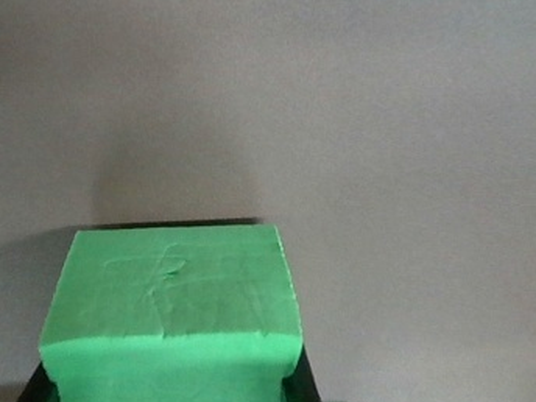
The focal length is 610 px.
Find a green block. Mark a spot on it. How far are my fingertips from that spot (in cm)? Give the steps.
Where the fingertips would meet: at (176, 370), depth ≈ 16.4 cm
Green block: at (172, 342), depth ≈ 13.3 cm
Forward = object depth - fingertip depth = 13.3 - 16.4 = -3.1 cm
Right of the fingertips ≈ 0.1 cm
Down from the fingertips ≈ -1.8 cm
Distance = √(forward² + right² + down²) = √((-3.1)² + 0.1² + (-1.8)²) = 3.6 cm
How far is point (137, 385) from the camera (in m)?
0.135
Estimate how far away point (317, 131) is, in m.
0.184
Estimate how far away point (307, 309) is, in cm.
20.7
